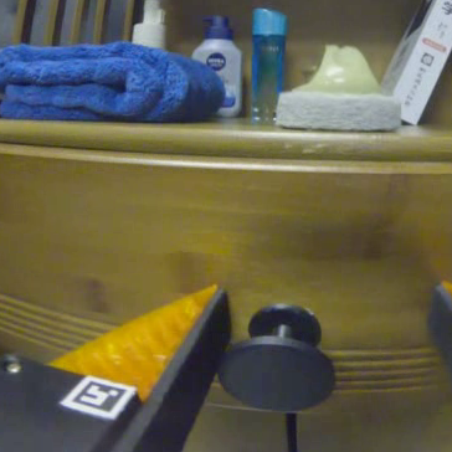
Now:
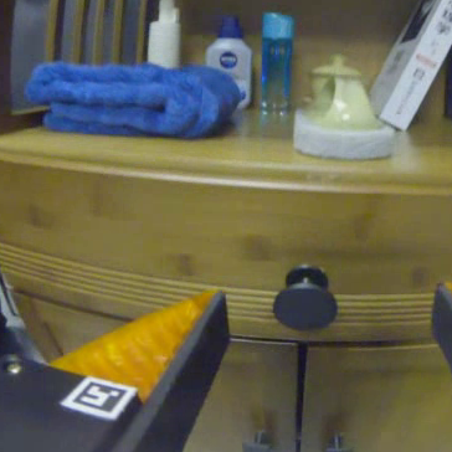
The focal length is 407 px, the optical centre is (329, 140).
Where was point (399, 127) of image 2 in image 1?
[408, 120]
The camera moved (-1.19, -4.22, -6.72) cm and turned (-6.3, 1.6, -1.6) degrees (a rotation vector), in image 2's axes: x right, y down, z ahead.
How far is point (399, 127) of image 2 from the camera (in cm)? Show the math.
Match in image 1: (408, 120)
Lens distortion: small
With the camera's turn undone = (408, 120) rotated by (6.3, -1.6, 1.6) degrees = (398, 77)
Disparity in y = 77 - 127 = -50 px
Pixels from centre = 77 - 140 = -63 px
Depth = (focal length × move down - pixels from centre × move ahead) / disparity = (407 × (-4.22) - (-63) × (-6.72)) / (-50) = (-1717.54 - 423.36) / (-50) = -2140.9 / (-50) = 42.8 cm
